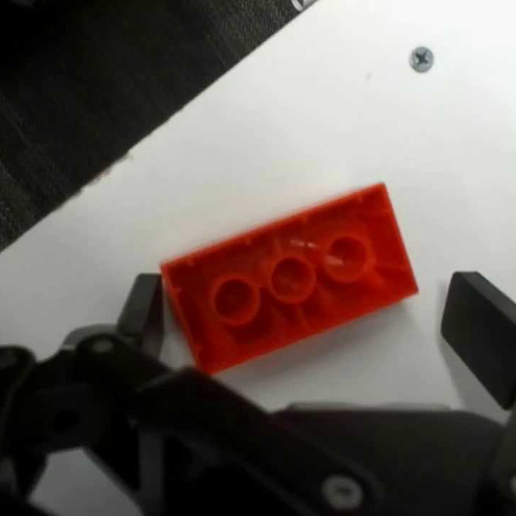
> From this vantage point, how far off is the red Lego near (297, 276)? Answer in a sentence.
The camera is separated from the red Lego near (297, 276) by 15.1 cm.
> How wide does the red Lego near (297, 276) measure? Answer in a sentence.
The real-world width of the red Lego near (297, 276) is close to 3.4 cm.
